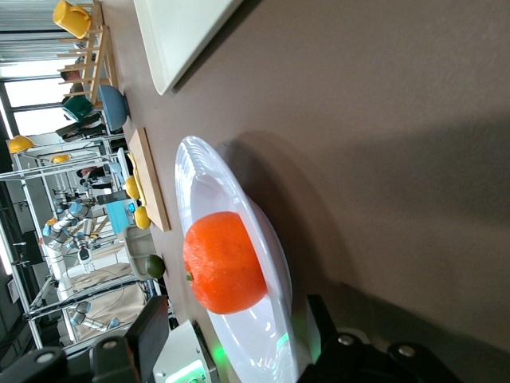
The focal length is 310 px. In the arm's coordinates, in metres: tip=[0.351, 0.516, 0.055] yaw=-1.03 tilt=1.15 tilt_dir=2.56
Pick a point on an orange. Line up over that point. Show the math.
Orange: pixel (225, 277)
Going straight down, the gripper lands at: (316, 272)
Gap right in the picture ≈ -0.032 m
Gap up in the picture ≈ -0.011 m
Picture right, in the arm's axes = (cos(yaw), sin(yaw)) = (cos(-1.03), sin(-1.03)) = (0.515, -0.857)
Picture up, in the arm's axes = (-sin(yaw), cos(yaw)) = (0.857, 0.515)
Move = gap right · picture right + gap up · picture up = -0.032 · (0.515, -0.857) + (-0.011) · (0.857, 0.515) = (-0.026, 0.022) m
New position = tip + move = (0.351, 0.516) + (-0.026, 0.022) = (0.325, 0.538) m
Length of the move = √((-0.026)² + 0.022²) = 0.034 m
Already lined up (within 0.02 m)? 0.034 ≥ 0.02, so no
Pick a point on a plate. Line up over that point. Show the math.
Plate: pixel (256, 335)
Going straight down, the gripper lands at: (316, 272)
Gap right in the picture ≈ -0.046 m
Gap up in the picture ≈ -0.105 m
Picture right, in the arm's axes = (cos(yaw), sin(yaw)) = (cos(-1.03), sin(-1.03)) = (0.515, -0.857)
Picture up, in the arm's axes = (-sin(yaw), cos(yaw)) = (0.857, 0.515)
Move = gap right · picture right + gap up · picture up = -0.046 · (0.515, -0.857) + (-0.105) · (0.857, 0.515) = (-0.114, -0.015) m
New position = tip + move = (0.351, 0.516) + (-0.114, -0.015) = (0.237, 0.501) m
Length of the move = √((-0.114)² + (-0.015)²) = 0.115 m
Already lined up (within 0.02 m)? 0.115 ≥ 0.02, so no
